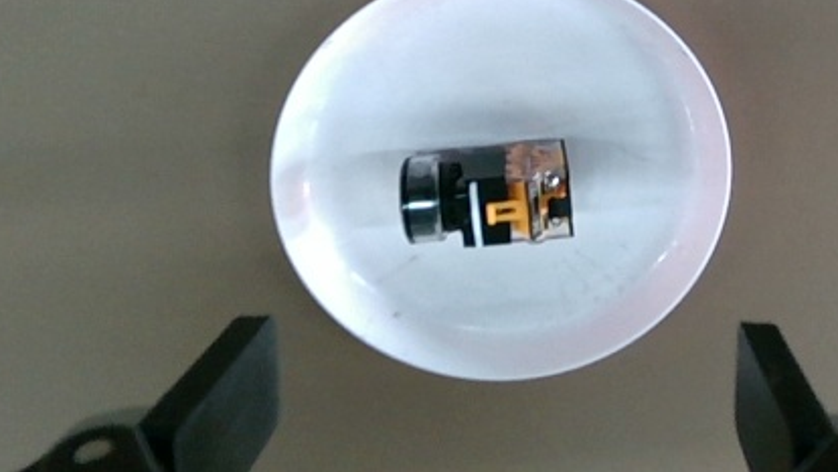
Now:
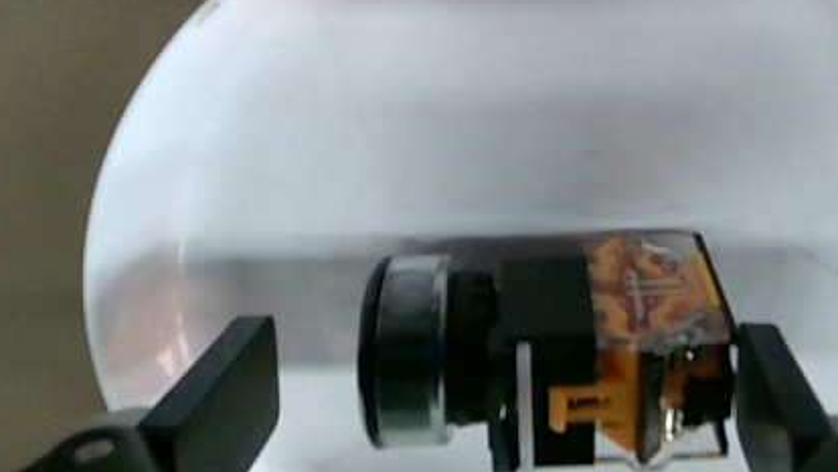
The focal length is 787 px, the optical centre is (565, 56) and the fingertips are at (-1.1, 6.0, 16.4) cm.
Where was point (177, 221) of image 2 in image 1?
[309, 146]
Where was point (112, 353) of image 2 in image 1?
[283, 209]
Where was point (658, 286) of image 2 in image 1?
[538, 160]
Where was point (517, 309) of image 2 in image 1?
[470, 170]
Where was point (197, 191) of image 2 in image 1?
[318, 131]
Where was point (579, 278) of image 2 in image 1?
[500, 158]
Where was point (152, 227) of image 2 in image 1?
[298, 150]
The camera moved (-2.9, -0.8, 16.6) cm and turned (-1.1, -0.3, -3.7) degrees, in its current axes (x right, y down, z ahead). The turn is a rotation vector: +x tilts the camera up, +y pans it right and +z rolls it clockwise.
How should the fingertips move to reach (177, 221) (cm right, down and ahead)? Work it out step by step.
Match in image 1: (309, 146)
Lens distortion: small
With the camera's turn undone = (309, 146) rotated by (1.1, 0.3, 3.7) degrees = (309, 114)
Disparity in x = 309 - 177 = 132 px
Pixels from centre = 309 - 565 = -256 px
Depth = (focal length · move right - pixels from centre · move ahead) / disparity = (787 · (-2.9) - (-256) · 16.6) / 132 = (-2282.3 - (-4249.6)) / 132 = 1967.3 / 132 = 14.9 cm
Right of the camera = (x - centre x) · depth / focal length = (177 - 565) · 14.9 / 787 = -7.3 cm
Down from the camera = (y - centre y) · depth / focal length = (221 - 56) · 14.9 / 787 = 3.1 cm
From the fingertips = (right, down, depth) - fingertips = (-7.3, 3.1, 14.9) - (-1.1, 6.0, 16.4) = (-6.2, -2.9, -1.5) cm
Between the fingers? no
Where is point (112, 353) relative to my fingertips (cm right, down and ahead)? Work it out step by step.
Match in image 1: (283, 209)
Lens distortion: small
With the camera's turn undone = (283, 209) rotated by (1.1, 0.3, 3.7) degrees = (280, 175)
Disparity in y = 175 - 353 = -178 px
Pixels from centre = 175 - 56 = 119 px
Depth = (focal length · move down - pixels from centre · move ahead) / disparity = (787 · (-0.8) - 119 · 16.6) / (-178) = (-629.6 - 1975.4) / (-178) = -2605 / (-178) = 14.6 cm
Right of the camera = (x - centre x) · depth / focal length = (112 - 565) · 14.6 / 787 = -8.4 cm
Down from the camera = (y - centre y) · depth / focal length = (353 - 56) · 14.6 / 787 = 5.5 cm
From the fingertips = (right, down, depth) - fingertips = (-8.4, 5.5, 14.6) - (-1.1, 6.0, 16.4) = (-7.3, -0.5, -1.8) cm
Between the fingers? no
